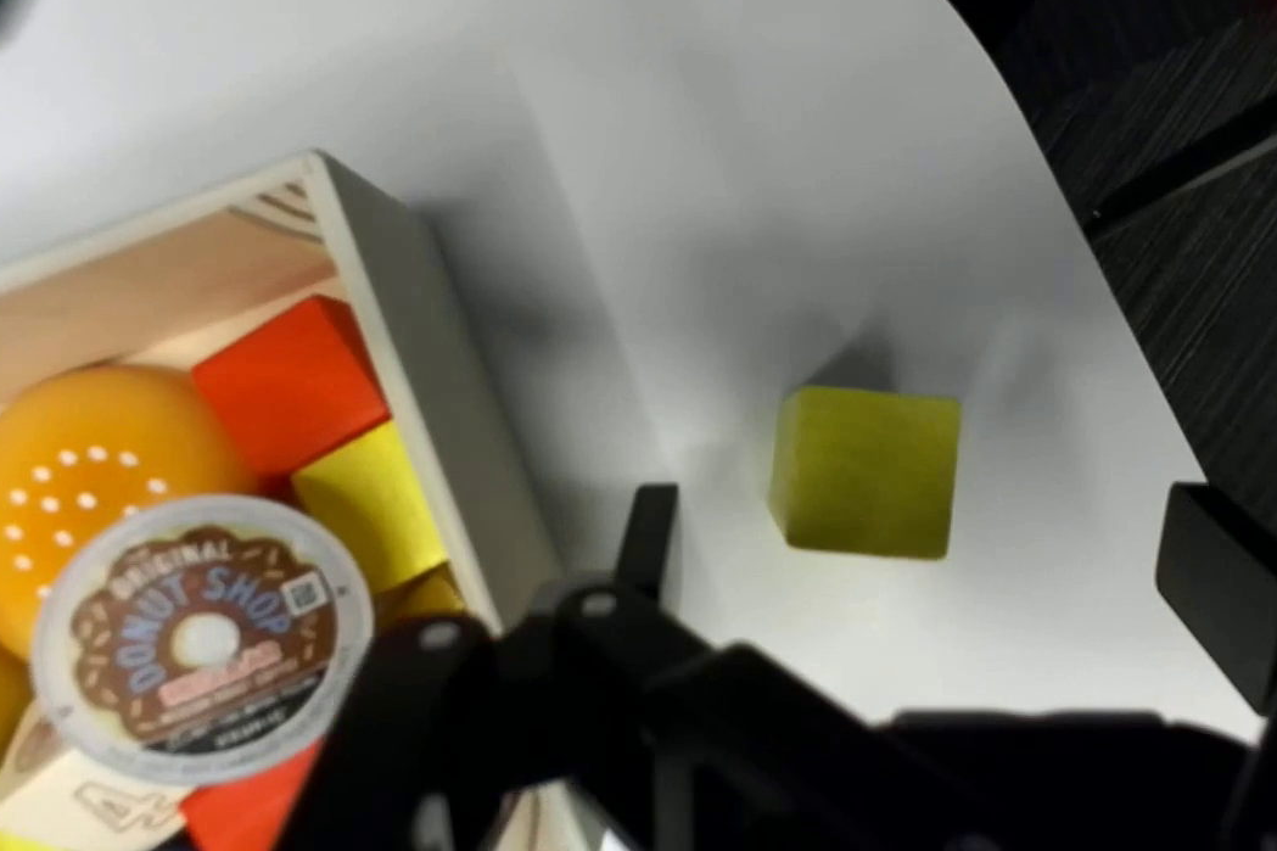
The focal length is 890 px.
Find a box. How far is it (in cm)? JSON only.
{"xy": [150, 292], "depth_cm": 17.1}
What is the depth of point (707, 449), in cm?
21.7
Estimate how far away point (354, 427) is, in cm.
18.9
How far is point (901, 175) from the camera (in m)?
0.217
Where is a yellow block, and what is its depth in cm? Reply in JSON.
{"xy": [356, 487], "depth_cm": 18.7}
